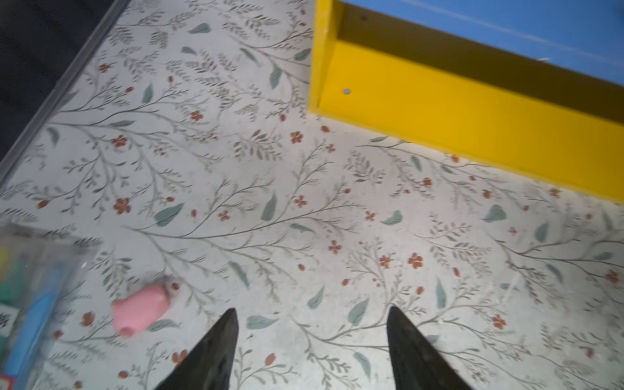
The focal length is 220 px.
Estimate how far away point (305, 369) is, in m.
0.212
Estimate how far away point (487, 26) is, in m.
0.152
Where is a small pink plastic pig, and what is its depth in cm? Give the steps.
Position in the image: (141, 309)
Edges: (133, 294), (148, 327)
Size in the image = √((148 − 133)² + (327 − 294)²) = 36 px
Actual size ≈ 3.1 cm
Distance = focal length × actual size ÷ size in the image = 220 × 3.1 ÷ 36 = 18.9 cm
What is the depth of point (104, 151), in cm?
25.4
